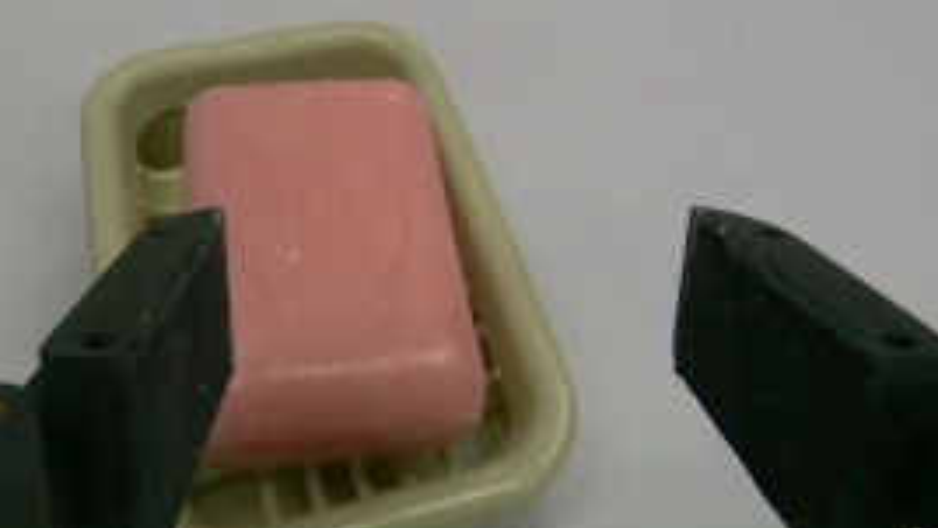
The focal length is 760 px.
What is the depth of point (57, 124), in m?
0.210
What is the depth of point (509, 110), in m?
0.221
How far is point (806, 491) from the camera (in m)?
0.076
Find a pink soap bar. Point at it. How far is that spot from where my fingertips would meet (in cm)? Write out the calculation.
Where the fingertips would meet: pixel (439, 267), depth: about 11.4 cm
Pink soap bar: pixel (309, 155), depth: about 15.5 cm
Ahead = object depth - fingertip depth = 15.5 - 11.4 = 4.1 cm
Right of the fingertips: about -2.3 cm
Down from the fingertips: about -2.0 cm
Total distance = sqrt(ahead^2 + right^2 + down^2) = sqrt(4.1^2 + (-2.3)^2 + (-2.0)^2) = 5.1 cm
